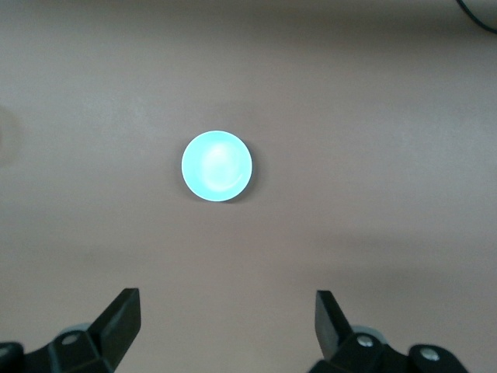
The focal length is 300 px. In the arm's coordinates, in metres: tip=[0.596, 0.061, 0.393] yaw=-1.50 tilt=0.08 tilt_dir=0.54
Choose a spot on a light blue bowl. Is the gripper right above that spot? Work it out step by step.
Light blue bowl: at (216, 162)
Spot straight below the gripper: (250, 210)
Offset right in the image ~ -0.062 m
Offset up in the image ~ 0.090 m
Image right, in the arm's axes = (cos(yaw), sin(yaw)) = (cos(-1.50), sin(-1.50)) = (0.071, -0.997)
Image up, in the arm's axes = (-sin(yaw), cos(yaw)) = (0.997, 0.071)
Move = offset right * image right + offset up * image up = -0.062 * (0.071, -0.997) + 0.090 * (0.997, 0.071) = (0.085, 0.068) m
Goal = tip + move = (0.596, 0.061) + (0.085, 0.068) = (0.681, 0.129) m
Length of the move = sqrt(0.085**2 + 0.068**2) = 0.109 m
Lined up (within 0.02 m)? 0.109 >= 0.02, so no
